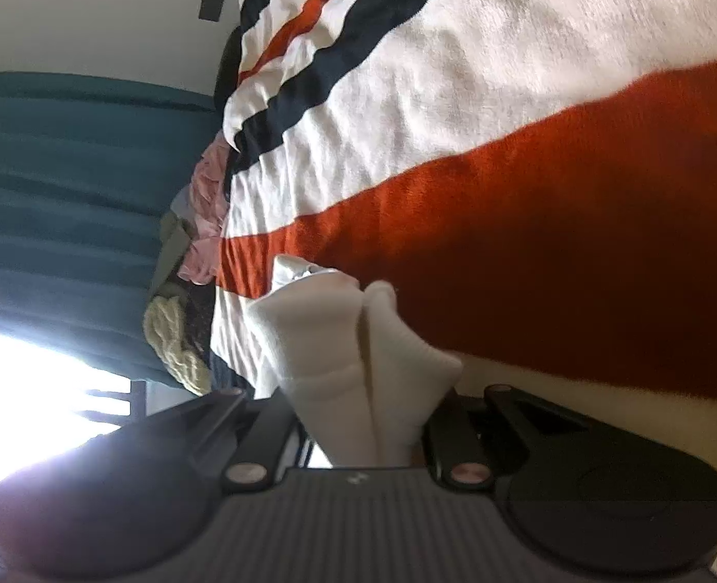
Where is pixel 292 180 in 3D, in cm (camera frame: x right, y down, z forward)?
(-6.6, -11.0, 36.8)

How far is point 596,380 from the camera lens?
3.40 inches

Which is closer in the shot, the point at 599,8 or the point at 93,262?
the point at 599,8

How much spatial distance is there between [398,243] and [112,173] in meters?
1.833

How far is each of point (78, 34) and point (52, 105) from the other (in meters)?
0.443

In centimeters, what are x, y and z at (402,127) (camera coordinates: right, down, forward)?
(2.5, -9.1, 20.1)

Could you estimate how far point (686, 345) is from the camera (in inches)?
2.49

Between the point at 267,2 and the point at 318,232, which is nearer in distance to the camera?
the point at 318,232

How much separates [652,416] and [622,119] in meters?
0.080

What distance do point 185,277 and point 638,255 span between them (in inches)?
56.14

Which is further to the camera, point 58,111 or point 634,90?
point 58,111

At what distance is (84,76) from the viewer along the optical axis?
1378 mm

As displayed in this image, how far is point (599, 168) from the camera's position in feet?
0.299

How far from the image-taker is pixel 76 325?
1.371 metres

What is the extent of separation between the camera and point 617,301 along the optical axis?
8.4 cm

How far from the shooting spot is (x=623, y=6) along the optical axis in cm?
7.3

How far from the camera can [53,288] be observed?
133.3 centimetres

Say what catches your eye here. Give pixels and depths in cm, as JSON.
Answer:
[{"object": "striped blanket", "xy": [457, 122], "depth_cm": 15.9}]
